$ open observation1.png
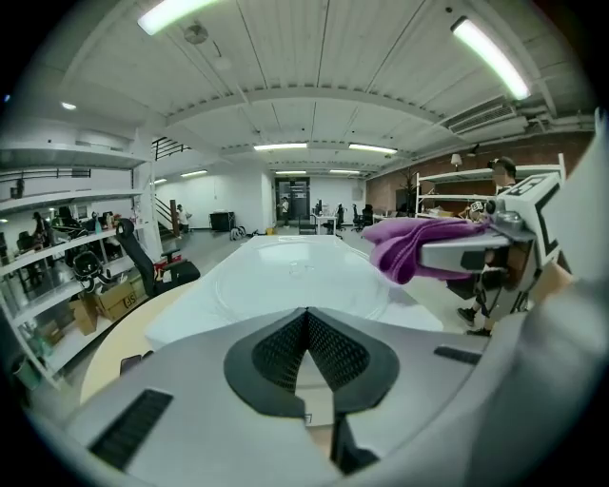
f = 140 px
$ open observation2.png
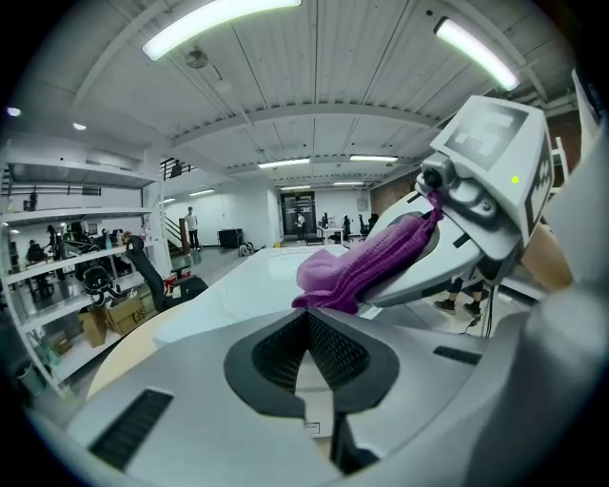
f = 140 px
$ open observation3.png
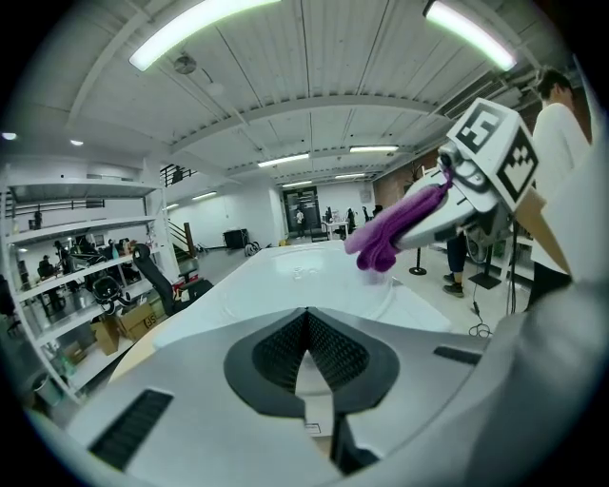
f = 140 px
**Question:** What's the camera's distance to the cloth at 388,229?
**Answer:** The camera sees the cloth at 388,229 at a depth of 0.16 m.

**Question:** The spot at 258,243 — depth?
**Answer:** The depth at the spot at 258,243 is 5.05 m.

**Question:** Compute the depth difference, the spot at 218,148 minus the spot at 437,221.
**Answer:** Relative to the spot at 437,221, the spot at 218,148 is further back by 2.49 m.

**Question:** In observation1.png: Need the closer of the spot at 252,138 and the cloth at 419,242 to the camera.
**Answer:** Of the cloth at 419,242 and the spot at 252,138, the one nearer the lens is the cloth at 419,242.

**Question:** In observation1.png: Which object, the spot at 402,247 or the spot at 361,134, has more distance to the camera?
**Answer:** As for the spot at 402,247 and the spot at 361,134, the farther away is the spot at 361,134.

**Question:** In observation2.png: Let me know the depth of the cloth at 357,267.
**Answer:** The depth at the cloth at 357,267 is 0.12 m.

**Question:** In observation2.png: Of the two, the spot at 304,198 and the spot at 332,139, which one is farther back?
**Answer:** When the spot at 304,198 and the spot at 332,139 are compared by camera distance, the farther is the spot at 304,198.

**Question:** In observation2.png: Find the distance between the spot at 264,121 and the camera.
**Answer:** The spot at 264,121 appears at a camera distance of 1.81 m.

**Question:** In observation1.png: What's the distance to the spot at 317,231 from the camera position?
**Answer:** The spot at 317,231 is at a depth of 4.55 m.

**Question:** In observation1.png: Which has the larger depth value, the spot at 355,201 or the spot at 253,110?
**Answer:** Measured from the camera, the farther of the spot at 355,201 and the spot at 253,110 is the spot at 355,201.

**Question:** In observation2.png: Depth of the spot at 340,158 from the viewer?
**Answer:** The image puts the spot at 340,158 at a depth of 3.78 m.

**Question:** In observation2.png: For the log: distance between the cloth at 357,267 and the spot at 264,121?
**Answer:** The 3D distance between the cloth at 357,267 and the spot at 264,121 comes to 2.61 m.

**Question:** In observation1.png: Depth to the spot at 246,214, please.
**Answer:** The distance between the lens and the spot at 246,214 is 4.86 m.

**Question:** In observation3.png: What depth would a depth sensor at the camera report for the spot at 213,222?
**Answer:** The distance between the camera and the spot at 213,222 comes out to 4.90 m.

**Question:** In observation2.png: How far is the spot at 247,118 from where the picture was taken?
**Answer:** Looking through the camera, the spot at 247,118 is about 1.64 m away.

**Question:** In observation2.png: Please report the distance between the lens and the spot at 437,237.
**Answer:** The spot at 437,237 appears at a camera distance of 0.09 m.

